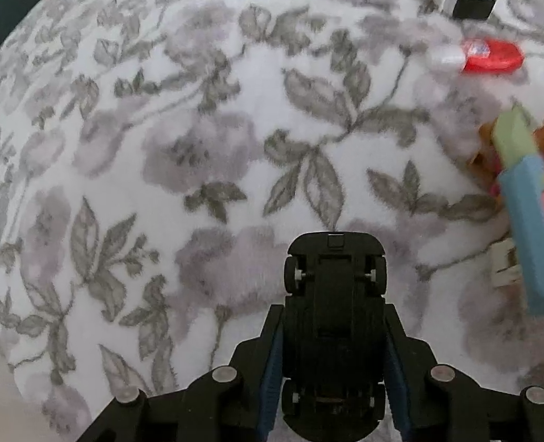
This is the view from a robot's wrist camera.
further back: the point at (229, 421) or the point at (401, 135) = point at (401, 135)
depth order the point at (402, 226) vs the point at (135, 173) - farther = point at (135, 173)
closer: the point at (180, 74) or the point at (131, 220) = point at (131, 220)
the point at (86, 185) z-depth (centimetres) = 19.7
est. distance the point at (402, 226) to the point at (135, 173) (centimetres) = 16.0
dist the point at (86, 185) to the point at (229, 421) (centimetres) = 19.0
